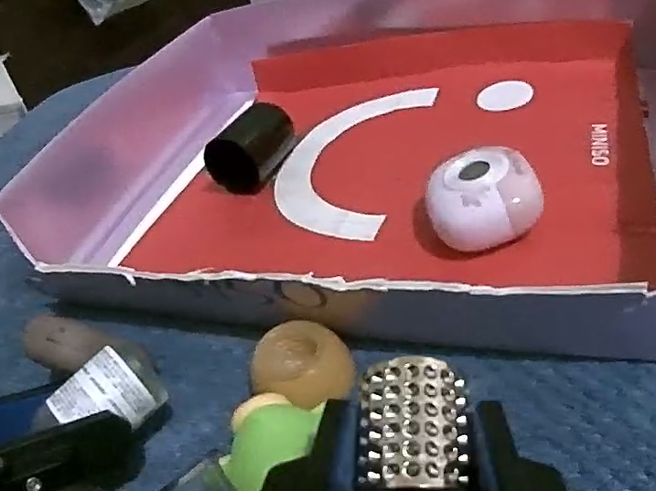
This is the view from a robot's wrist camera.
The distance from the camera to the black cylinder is 28 cm.
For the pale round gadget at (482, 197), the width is 5 cm.
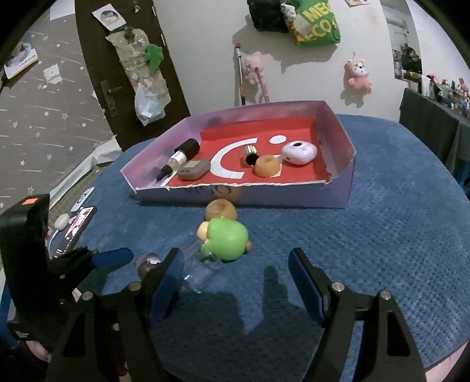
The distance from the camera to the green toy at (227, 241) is 15 cm.
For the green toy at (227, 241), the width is 4 cm.
